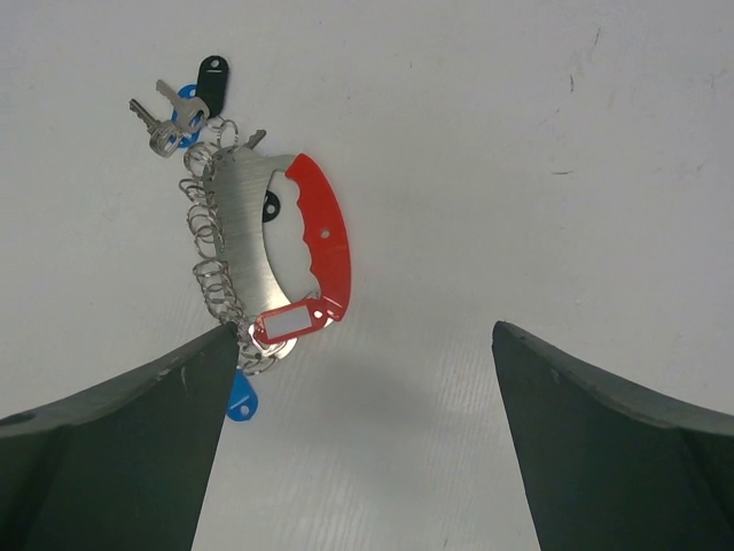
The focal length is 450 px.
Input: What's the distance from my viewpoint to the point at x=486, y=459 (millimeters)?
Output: approximately 283 millimeters
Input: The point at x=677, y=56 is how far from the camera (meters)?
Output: approximately 0.323 meters
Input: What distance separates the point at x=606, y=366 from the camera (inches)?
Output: approximately 11.4 inches
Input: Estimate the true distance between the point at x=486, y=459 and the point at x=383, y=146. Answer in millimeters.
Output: approximately 221 millimeters
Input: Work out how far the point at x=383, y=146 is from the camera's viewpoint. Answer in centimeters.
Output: approximately 31.6 centimeters
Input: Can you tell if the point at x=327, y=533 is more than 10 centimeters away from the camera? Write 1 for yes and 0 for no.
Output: 1
